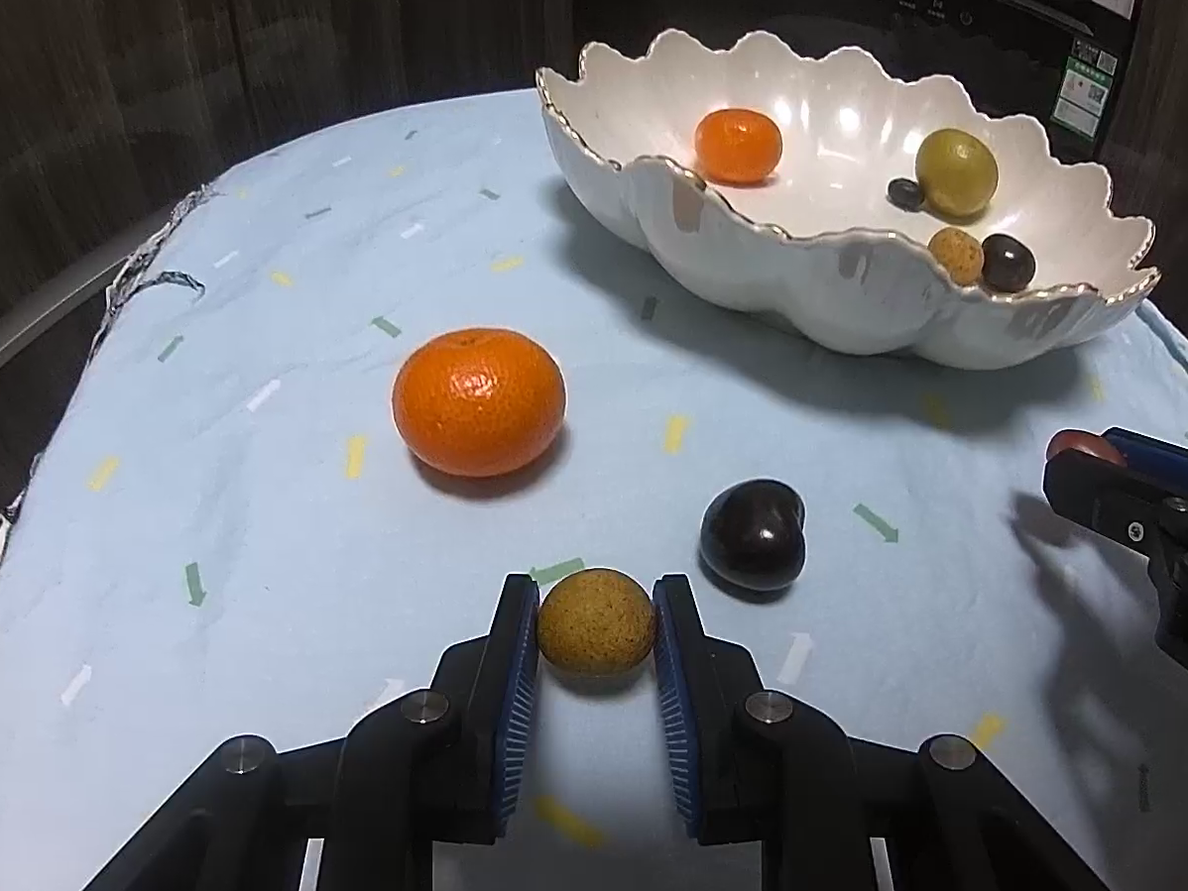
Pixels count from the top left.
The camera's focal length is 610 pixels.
Q1. Passing an item from the spot of the large orange near (479, 414) to the spot of the dark plum near (752, 538), which image direction does it move: right or left?
A1. right

Q2. To stop the dark plum near (752, 538) from being pushed sideways into the large orange near (479, 414), which side of the dark plum near (752, 538) should a stopper go on, left or right, as the camera sees it?
A2. left

Q3. Would rotating the camera to the left push the blue cloth near (286, 459) further from the centre of view?
A3. no

Q4. Between the blue cloth near (286, 459) and the image centre, which has the smaller pixel x-coordinate, the centre or the object?
A4. the object

